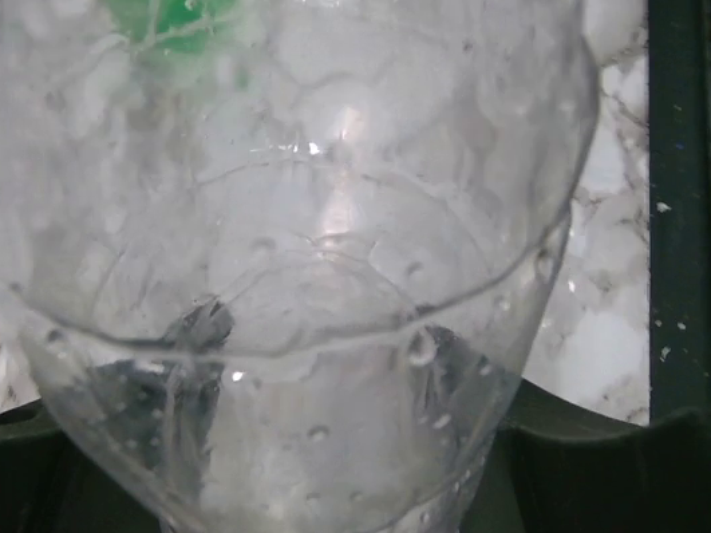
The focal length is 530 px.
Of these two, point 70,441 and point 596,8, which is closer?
point 70,441

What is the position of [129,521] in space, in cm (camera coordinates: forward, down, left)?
(8.4, 4.1, 3.7)

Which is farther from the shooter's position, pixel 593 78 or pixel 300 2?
pixel 300 2

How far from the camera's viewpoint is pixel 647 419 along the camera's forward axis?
0.738 feet

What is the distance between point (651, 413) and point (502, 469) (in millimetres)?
196

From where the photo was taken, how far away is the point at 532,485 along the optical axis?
0.185ft

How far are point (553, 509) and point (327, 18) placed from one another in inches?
11.40

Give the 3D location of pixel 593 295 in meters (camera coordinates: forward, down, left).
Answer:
(0.238, 0.013, -0.106)

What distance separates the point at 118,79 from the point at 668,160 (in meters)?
0.29

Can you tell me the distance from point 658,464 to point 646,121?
0.859 ft

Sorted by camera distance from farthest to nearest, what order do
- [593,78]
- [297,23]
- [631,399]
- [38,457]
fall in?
[297,23] → [593,78] → [631,399] → [38,457]

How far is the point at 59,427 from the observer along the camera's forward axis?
6.9 centimetres

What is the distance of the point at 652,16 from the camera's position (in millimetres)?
274

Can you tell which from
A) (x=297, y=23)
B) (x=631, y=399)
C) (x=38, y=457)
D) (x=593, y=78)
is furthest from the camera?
(x=297, y=23)

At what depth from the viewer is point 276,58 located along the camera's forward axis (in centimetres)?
28.9

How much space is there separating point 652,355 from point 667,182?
0.274ft

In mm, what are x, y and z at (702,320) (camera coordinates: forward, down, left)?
(236, 24, -154)

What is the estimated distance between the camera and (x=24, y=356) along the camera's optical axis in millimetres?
257

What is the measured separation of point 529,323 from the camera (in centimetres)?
24.4

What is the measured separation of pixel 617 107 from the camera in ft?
0.85

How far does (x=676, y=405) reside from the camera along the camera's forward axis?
228 mm

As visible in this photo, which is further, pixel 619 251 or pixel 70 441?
pixel 619 251

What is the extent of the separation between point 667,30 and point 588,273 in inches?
5.60
